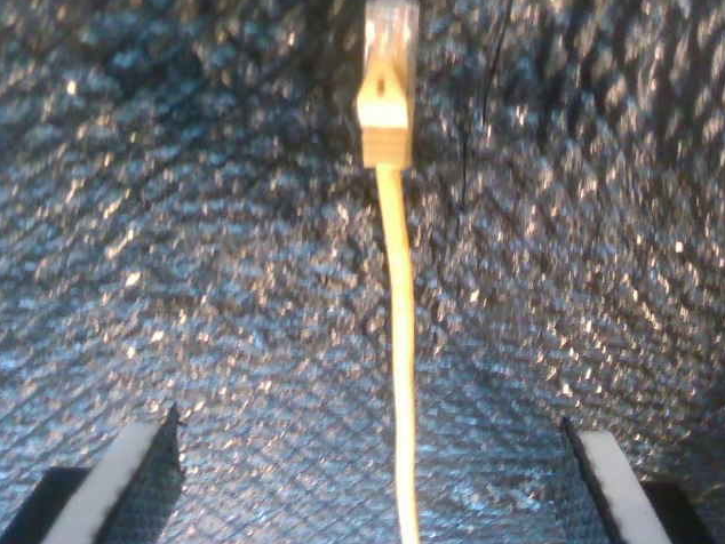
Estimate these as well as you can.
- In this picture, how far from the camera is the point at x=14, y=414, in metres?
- 0.203 m
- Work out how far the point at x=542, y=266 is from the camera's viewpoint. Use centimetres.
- 20.6 cm
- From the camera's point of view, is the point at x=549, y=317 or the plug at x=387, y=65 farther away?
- the point at x=549, y=317
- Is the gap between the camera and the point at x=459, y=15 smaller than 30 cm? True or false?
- true
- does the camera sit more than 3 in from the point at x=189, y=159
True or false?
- true
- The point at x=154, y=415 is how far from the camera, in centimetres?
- 21.2 cm
